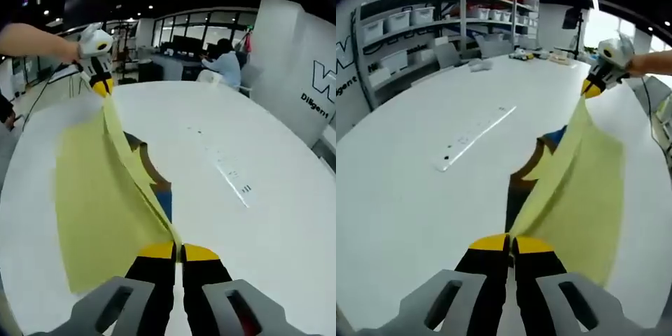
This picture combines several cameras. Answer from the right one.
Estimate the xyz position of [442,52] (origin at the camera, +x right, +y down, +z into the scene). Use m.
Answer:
(-0.818, -1.475, 1.454)

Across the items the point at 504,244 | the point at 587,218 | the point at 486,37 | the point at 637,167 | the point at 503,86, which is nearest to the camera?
the point at 504,244

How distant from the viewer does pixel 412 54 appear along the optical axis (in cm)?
142.2

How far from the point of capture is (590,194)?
0.241m

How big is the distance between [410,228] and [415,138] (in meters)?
0.237

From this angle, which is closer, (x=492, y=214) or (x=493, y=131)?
(x=492, y=214)

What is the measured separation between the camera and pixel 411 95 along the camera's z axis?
549mm

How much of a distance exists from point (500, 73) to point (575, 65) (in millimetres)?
885

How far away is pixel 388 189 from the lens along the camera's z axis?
246mm

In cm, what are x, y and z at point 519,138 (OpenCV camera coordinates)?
(3.5, -6.7, 34.0)

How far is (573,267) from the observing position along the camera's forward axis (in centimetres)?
16.5

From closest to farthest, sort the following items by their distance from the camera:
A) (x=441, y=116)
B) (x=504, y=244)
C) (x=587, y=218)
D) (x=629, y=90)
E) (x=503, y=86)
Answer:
(x=504, y=244) < (x=587, y=218) < (x=441, y=116) < (x=503, y=86) < (x=629, y=90)

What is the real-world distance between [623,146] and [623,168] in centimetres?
9.7

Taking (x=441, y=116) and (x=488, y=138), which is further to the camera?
(x=441, y=116)

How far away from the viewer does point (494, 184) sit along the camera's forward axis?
0.262 meters

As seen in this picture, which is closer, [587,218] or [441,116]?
[587,218]

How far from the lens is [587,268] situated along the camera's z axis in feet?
0.532

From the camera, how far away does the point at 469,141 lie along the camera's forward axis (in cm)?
33.3

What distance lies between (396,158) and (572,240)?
0.394 meters

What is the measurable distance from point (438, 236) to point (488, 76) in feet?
2.312

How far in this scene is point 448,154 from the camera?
1.007 feet

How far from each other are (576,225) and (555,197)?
0.058 m

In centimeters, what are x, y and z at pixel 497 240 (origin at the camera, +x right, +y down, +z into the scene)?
(-0.5, 4.9, 9.5)
